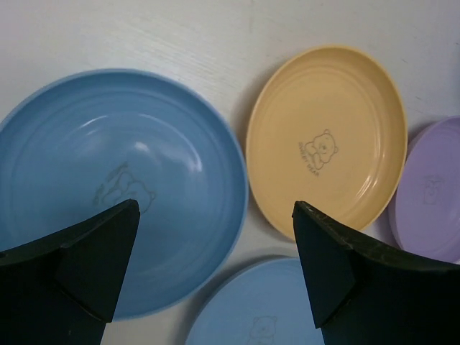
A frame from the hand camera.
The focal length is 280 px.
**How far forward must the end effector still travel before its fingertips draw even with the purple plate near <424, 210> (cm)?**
About 12.2 centimeters.

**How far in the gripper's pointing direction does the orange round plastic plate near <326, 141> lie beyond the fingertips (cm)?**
13.8 centimeters ahead.

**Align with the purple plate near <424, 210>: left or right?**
Looks like right.

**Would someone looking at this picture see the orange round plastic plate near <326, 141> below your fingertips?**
No.

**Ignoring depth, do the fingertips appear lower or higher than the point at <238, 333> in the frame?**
In the frame, the fingertips appear higher than the point at <238, 333>.

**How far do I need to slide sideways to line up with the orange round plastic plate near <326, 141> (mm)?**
114 millimeters to the right, more or less.

